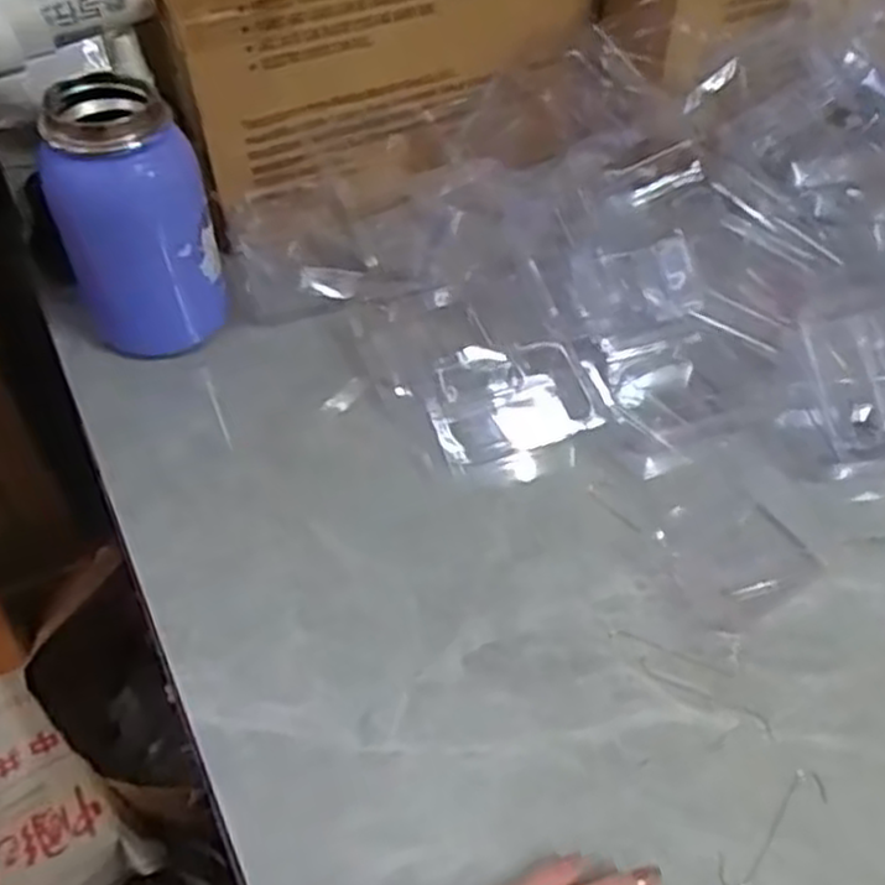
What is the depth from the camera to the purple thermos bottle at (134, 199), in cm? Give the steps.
Edge pixels: (85, 75), (177, 356)
Physical size parallel to the image plane ≈ 15.8 cm
Apparent size = sqrt((177 - 85)^2 + (356 - 75)^2) = 296 px
Focal length ≈ 900 px
Distance from the camera = focal length * physical size / apparent size = 900 * 15.8 / 296 = 48.0 cm
